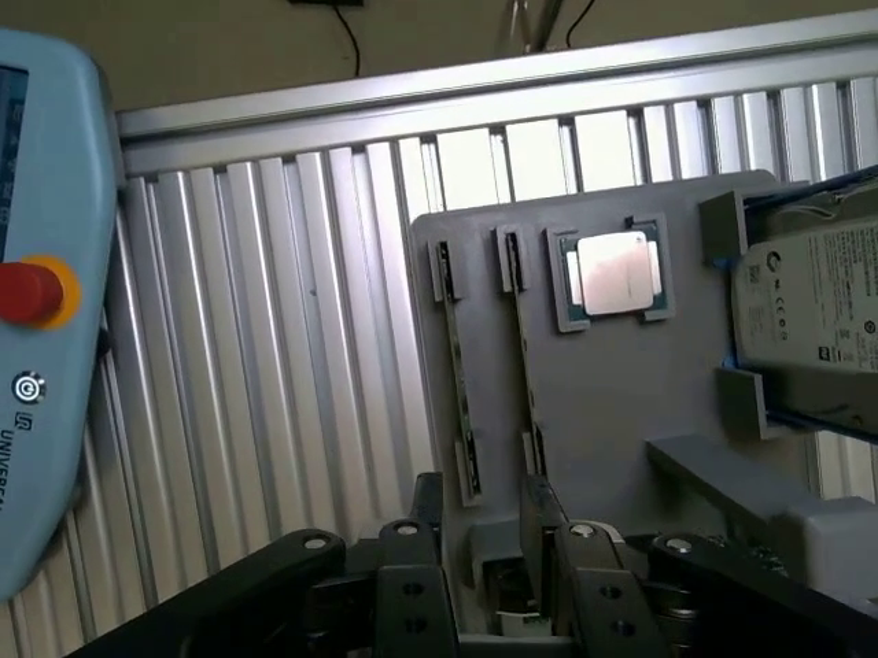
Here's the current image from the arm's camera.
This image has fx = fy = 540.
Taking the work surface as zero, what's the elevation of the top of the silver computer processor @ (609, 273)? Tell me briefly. Its top is 0.020 meters up.
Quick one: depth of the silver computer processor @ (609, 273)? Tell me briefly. About 0.290 meters.
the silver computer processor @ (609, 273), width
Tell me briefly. It's about 0.048 meters across.
